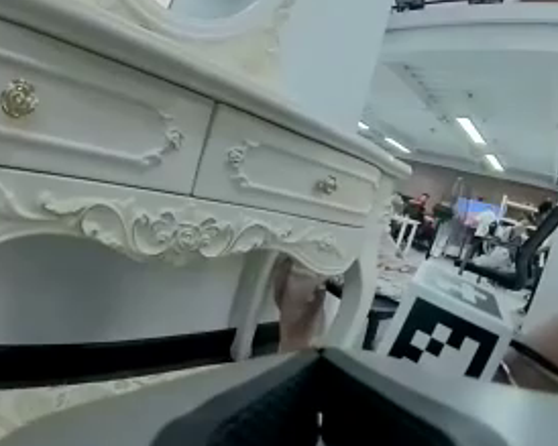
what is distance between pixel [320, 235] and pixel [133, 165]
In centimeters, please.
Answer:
Around 31.0 cm, point to point.
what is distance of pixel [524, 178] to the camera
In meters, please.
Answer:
Its depth is about 4.638 m.
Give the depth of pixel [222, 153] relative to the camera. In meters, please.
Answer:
It's about 0.375 m away.
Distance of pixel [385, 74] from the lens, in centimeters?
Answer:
Pixel [385, 74] sits about 381.5 cm away.
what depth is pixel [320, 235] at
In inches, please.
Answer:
Depth: 20.1 in.
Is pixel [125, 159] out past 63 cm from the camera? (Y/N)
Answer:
N
